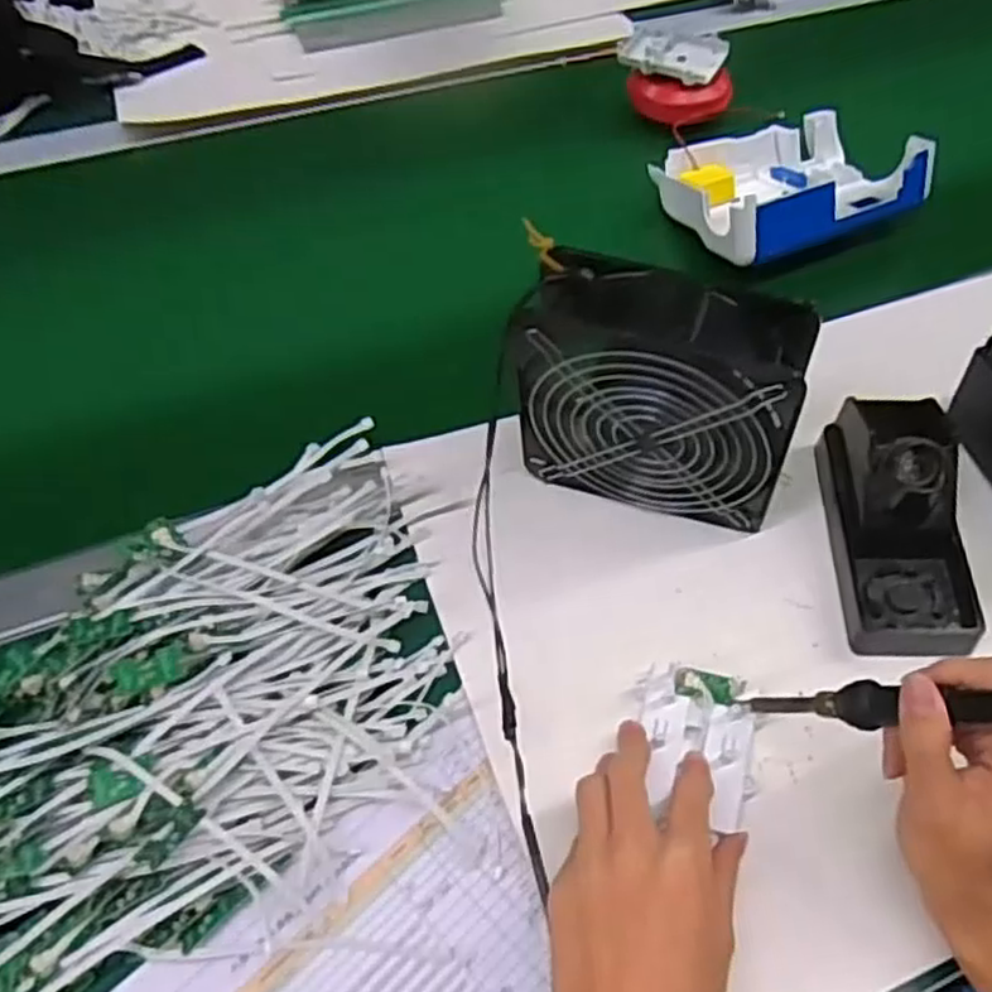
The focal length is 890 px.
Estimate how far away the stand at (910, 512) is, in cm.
52.8
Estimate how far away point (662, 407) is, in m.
0.478
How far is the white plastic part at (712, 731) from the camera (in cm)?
45.5
